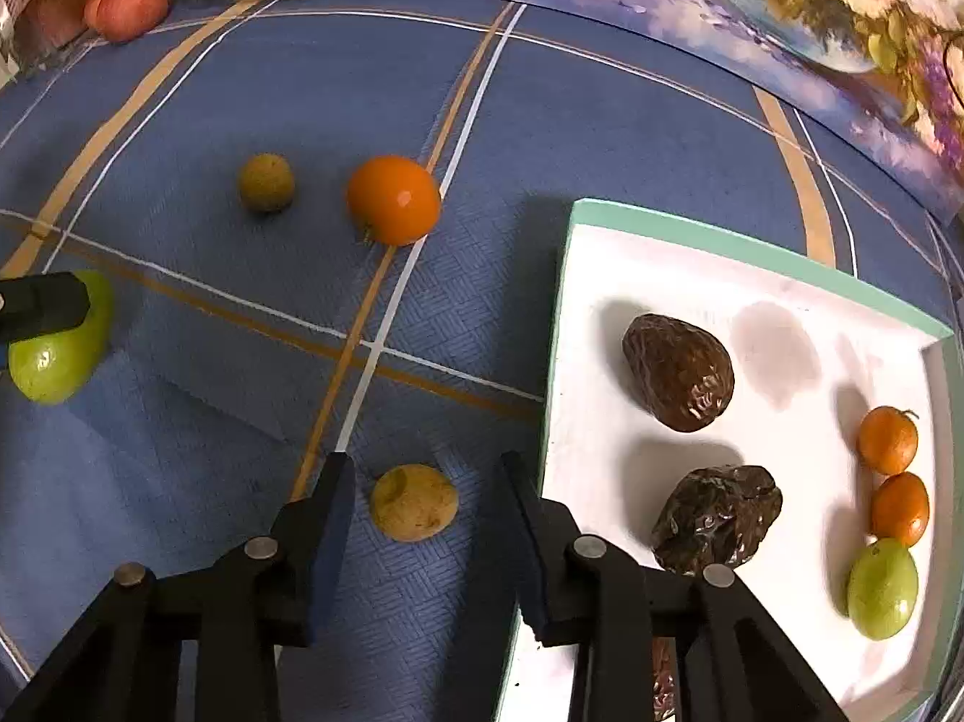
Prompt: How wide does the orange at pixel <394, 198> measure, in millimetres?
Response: 32 millimetres.

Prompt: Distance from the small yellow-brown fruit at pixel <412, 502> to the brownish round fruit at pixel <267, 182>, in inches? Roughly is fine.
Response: 5 inches.

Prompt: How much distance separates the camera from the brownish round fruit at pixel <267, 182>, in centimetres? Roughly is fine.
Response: 17 centimetres.

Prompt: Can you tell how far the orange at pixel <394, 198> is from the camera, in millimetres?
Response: 149 millimetres.

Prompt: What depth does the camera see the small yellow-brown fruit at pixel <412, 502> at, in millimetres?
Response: 122 millimetres.

